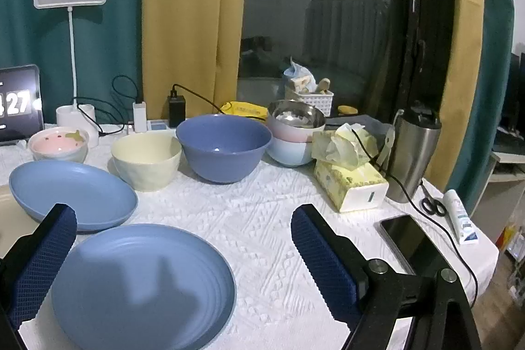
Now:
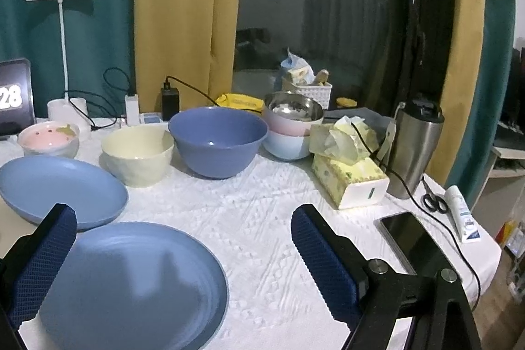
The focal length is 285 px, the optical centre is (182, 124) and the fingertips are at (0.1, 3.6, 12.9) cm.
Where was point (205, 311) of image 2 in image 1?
[213, 309]
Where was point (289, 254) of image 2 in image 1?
[292, 255]
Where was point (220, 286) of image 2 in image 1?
[227, 285]
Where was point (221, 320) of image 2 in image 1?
[228, 317]
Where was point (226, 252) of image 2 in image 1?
[232, 253]
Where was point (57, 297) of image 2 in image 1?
[61, 296]
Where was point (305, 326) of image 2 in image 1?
[308, 324]
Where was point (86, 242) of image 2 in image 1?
[97, 244]
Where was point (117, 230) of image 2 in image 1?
[126, 231]
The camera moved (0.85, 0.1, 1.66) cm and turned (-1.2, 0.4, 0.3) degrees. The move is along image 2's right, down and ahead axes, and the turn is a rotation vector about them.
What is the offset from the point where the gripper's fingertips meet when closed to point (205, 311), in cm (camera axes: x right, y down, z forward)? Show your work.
Same point in image 1: (213, 309)
Lens distortion: large, but it has little effect on this depth
Corrected for the turn = (213, 309) rotated by (1.2, -0.4, -0.3) degrees = (212, 300)
Disparity in y = 300 - 311 = -11 px
Pixels from centre = 300 - 124 = 176 px
Depth = (focal length · move down - pixels from centre · move ahead) / disparity = (285 · 0.1 - 176 · 1.66) / (-11) = (28.5 - 292.16) / (-11) = -263.66 / (-11) = 24.0 cm
Right of the camera ≈ 2.3 cm
Down from the camera ≈ 18.6 cm
From the fingertips = (right, down, depth) - fingertips = (2.3, 18.6, 24.0) - (0.1, 3.6, 12.9) = (2.2, 15.0, 11.1) cm
Is that point where the fingertips would close? no
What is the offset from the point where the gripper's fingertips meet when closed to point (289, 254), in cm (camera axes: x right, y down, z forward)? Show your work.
Same point in image 1: (292, 255)
Lens distortion: too large to triangulate
Depth by eye ≈ 30.8 cm
Right of the camera ≈ 13.2 cm
Down from the camera ≈ 16.0 cm
From the fingertips = (right, down, depth) - fingertips = (13.2, 16.0, 30.8) - (0.1, 3.6, 12.9) = (13.1, 12.4, 17.9) cm
Is that point where the fingertips would close? no
